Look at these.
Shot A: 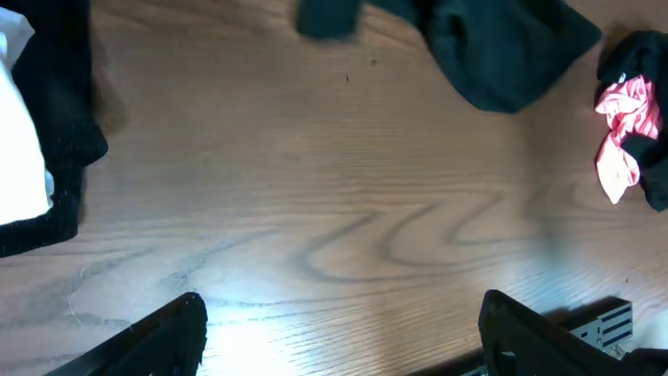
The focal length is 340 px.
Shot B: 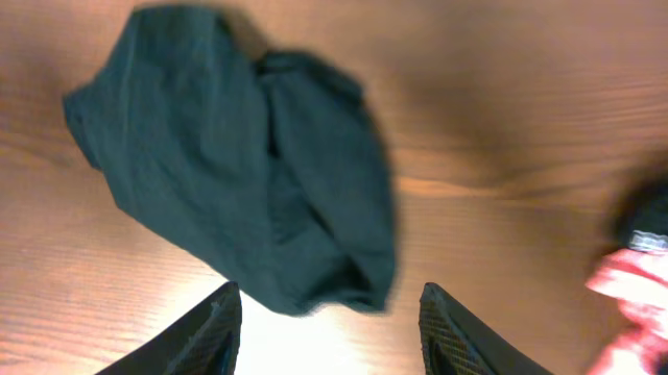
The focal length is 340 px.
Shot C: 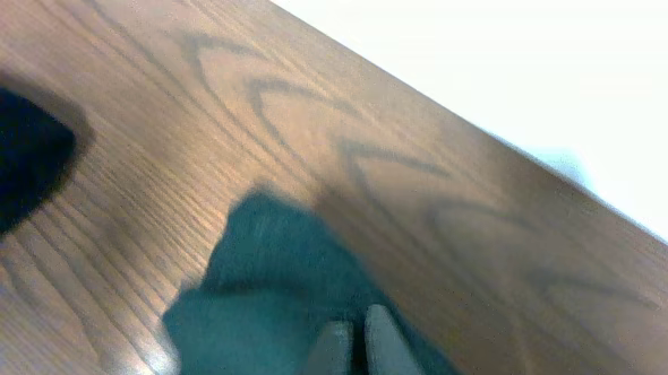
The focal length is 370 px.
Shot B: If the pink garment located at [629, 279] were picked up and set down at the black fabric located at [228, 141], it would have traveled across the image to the left.
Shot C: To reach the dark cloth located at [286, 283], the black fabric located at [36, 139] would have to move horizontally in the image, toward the right.
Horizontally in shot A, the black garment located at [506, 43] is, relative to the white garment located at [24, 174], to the right.
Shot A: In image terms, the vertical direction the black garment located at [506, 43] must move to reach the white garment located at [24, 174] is down.
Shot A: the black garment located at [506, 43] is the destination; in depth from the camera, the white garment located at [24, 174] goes farther
